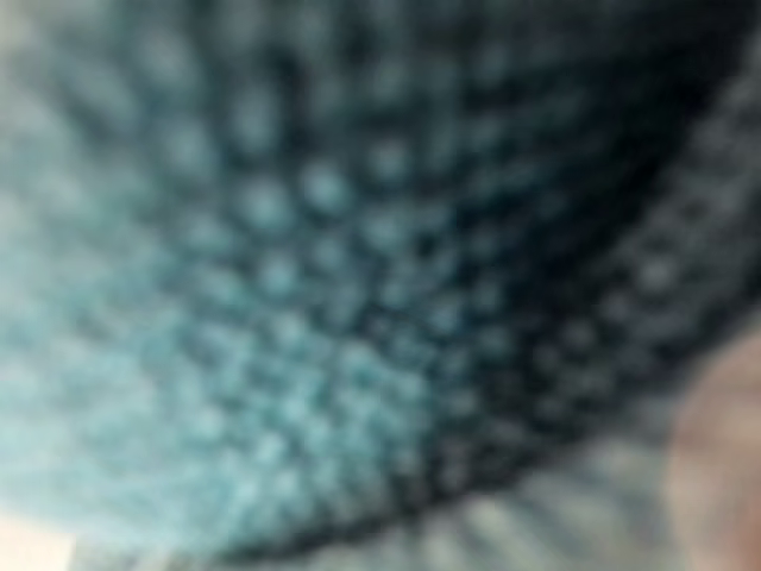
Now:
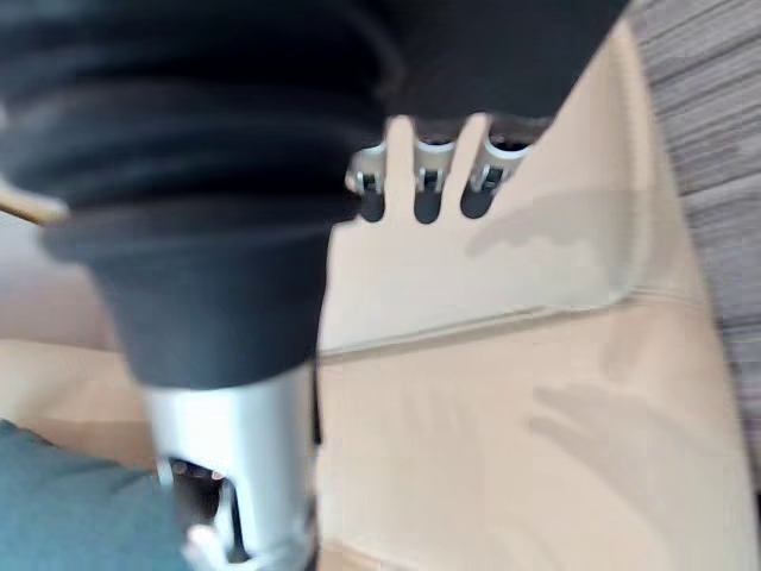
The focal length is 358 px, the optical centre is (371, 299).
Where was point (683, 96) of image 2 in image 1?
out of view
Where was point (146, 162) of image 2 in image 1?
moved
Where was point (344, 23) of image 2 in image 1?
moved
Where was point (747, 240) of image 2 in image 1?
out of view
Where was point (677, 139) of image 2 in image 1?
out of view
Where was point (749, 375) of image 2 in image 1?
out of view
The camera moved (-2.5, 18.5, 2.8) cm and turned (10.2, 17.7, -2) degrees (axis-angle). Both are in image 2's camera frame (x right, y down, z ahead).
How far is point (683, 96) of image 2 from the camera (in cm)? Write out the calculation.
Match in image 1: out of view, so can't triangulate
Estimated depth ≈ 57.6 cm
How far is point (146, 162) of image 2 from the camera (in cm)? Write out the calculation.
Match in image 1: it moved, so can't triangulate
Estimated depth ≈ 4.3 cm
